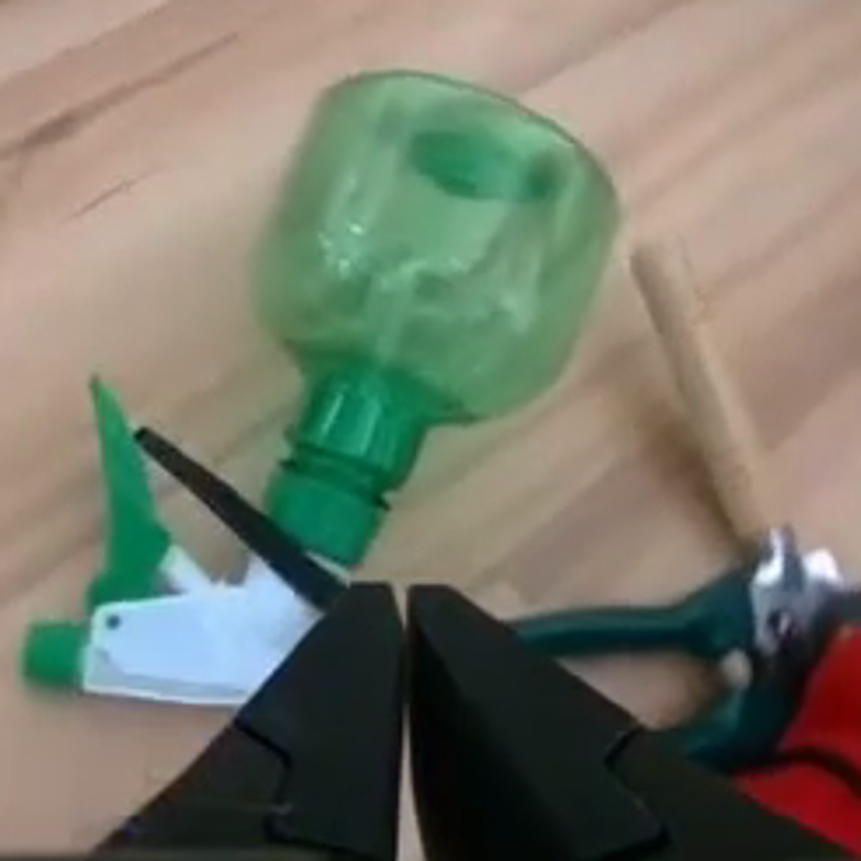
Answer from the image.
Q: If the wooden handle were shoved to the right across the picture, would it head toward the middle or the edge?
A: the edge
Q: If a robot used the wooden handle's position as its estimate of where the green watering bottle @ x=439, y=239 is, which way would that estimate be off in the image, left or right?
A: right
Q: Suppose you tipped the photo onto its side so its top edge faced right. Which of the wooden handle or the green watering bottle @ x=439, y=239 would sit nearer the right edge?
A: the green watering bottle
